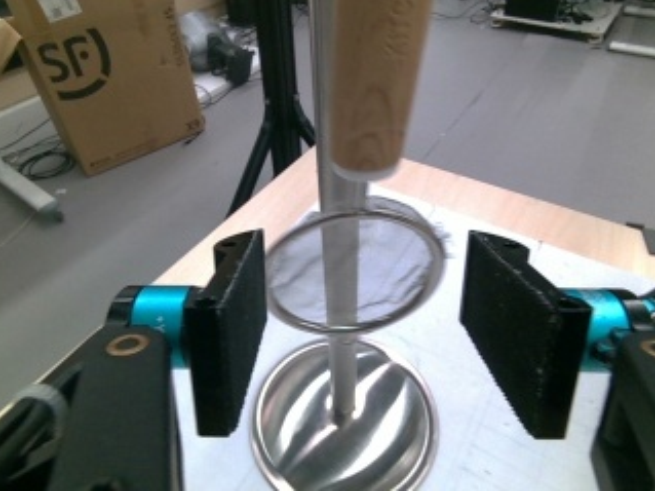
Compare the depth of the surface at column 653, row 124 and the cardboard box at column 107, row 77; which is closer to the camera? Answer in a sentence.
=> It's the cardboard box at column 107, row 77.
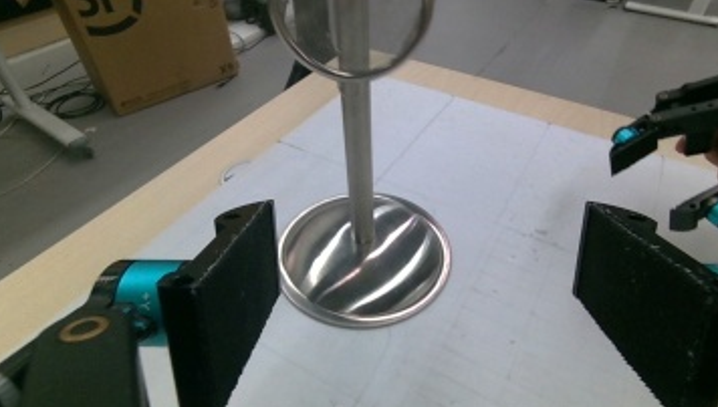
Compare the depth of the surface at column 618, row 15 and the surface at column 702, row 210; which is closer to the camera? Answer in a sentence.
=> It's the surface at column 702, row 210.
